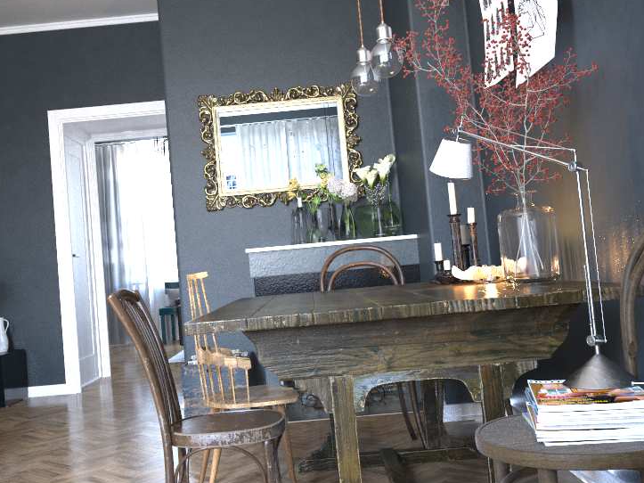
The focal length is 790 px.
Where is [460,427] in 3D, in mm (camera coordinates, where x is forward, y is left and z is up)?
(3884, -672, -899)

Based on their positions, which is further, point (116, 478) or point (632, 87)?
point (116, 478)

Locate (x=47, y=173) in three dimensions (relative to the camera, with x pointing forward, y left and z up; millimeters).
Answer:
(6312, 2224, 552)

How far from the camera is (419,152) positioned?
4.18 m

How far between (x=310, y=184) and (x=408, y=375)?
10.4ft

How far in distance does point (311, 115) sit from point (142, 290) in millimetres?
6335

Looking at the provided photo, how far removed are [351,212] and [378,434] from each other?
1.52 metres

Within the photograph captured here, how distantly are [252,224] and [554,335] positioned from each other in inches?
130

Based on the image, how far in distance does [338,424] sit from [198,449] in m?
0.42

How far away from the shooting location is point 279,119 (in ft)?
17.0

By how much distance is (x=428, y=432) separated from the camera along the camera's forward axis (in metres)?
3.29

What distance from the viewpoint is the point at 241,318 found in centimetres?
192

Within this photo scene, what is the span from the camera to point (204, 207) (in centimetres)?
518

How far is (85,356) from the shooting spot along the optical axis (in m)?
6.74

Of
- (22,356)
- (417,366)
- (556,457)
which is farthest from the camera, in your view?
(22,356)

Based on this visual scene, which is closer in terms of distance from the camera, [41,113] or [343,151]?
[343,151]

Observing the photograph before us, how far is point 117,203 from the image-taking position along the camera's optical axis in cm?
1085

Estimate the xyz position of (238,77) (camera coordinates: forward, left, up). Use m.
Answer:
(5.22, 0.56, 1.09)

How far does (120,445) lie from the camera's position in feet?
13.4

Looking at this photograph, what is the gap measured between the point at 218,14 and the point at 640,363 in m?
3.80

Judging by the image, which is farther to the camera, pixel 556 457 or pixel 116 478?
pixel 116 478

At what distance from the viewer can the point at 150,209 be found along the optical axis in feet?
35.5

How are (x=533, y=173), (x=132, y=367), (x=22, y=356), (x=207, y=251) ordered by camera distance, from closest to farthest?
(x=533, y=173) < (x=207, y=251) < (x=22, y=356) < (x=132, y=367)
